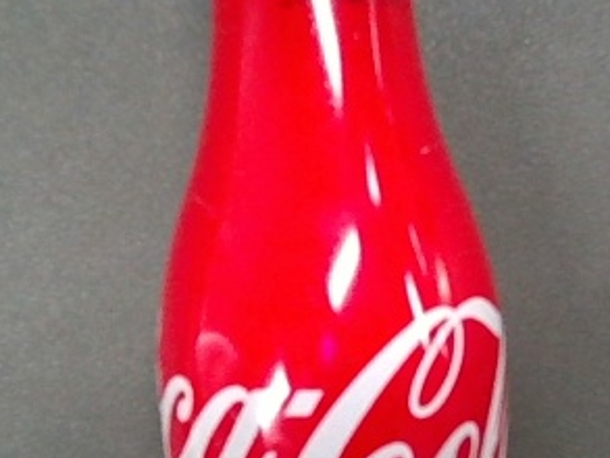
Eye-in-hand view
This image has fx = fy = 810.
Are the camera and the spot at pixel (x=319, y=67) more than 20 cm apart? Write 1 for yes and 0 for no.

0

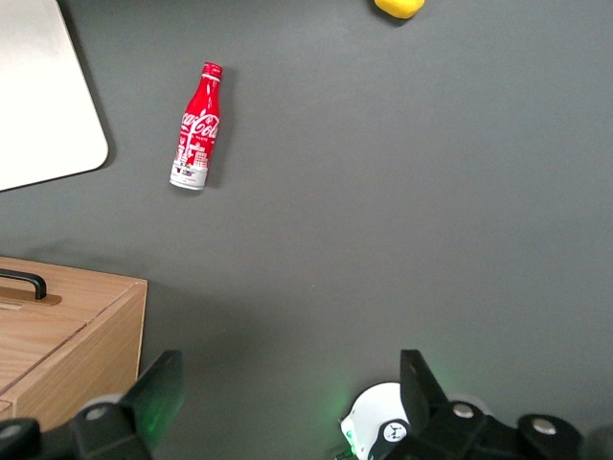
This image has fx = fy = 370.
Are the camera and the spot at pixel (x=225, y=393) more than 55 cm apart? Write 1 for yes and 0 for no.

1

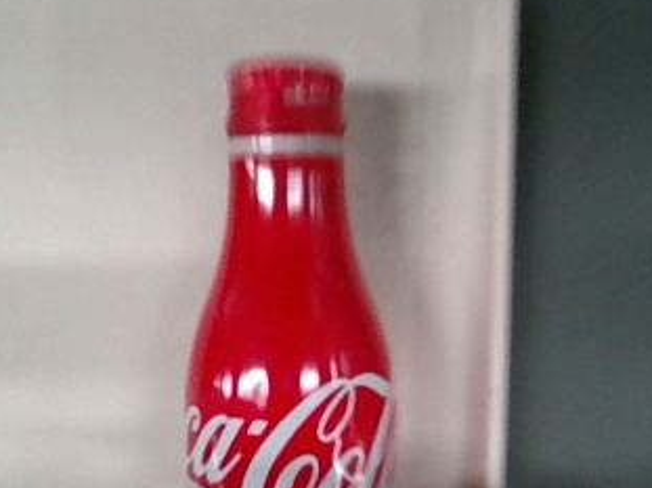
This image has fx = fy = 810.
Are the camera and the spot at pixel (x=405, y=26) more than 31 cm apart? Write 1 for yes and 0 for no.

0

